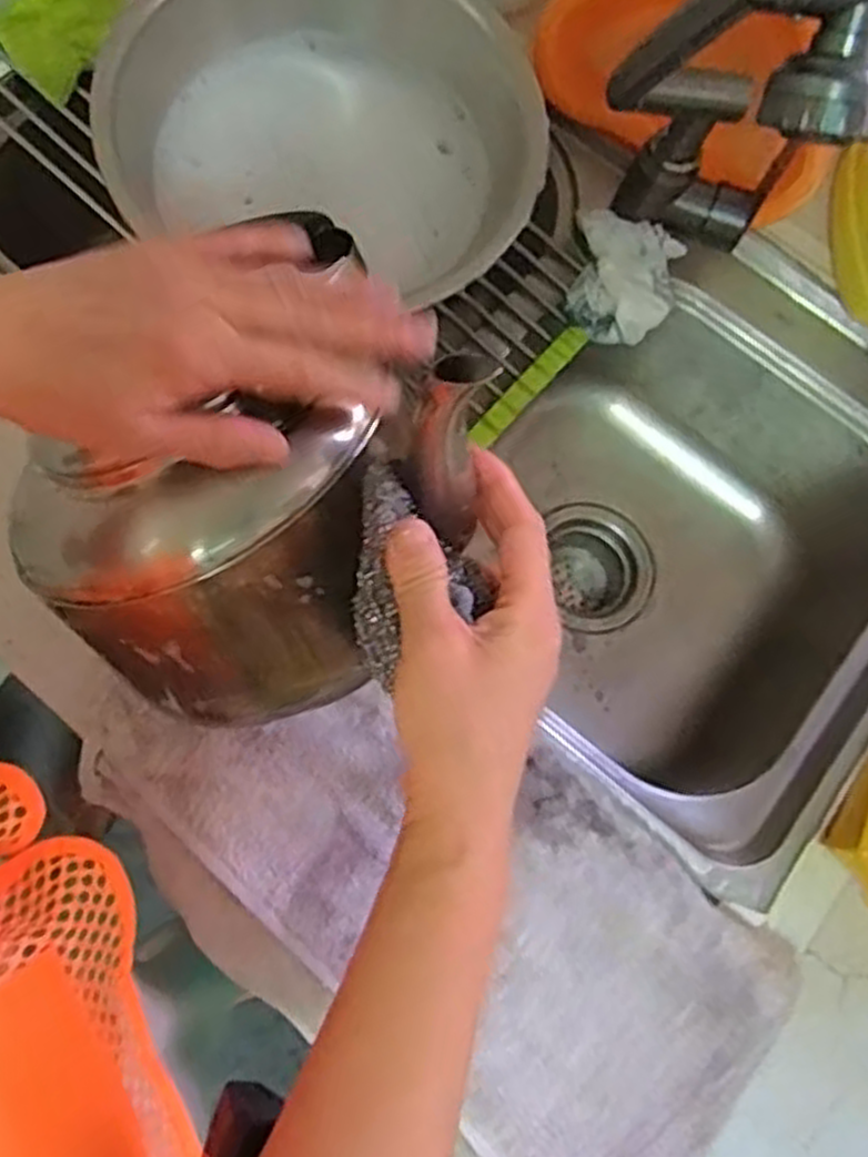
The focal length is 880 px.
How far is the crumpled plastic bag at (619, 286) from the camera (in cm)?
61.6
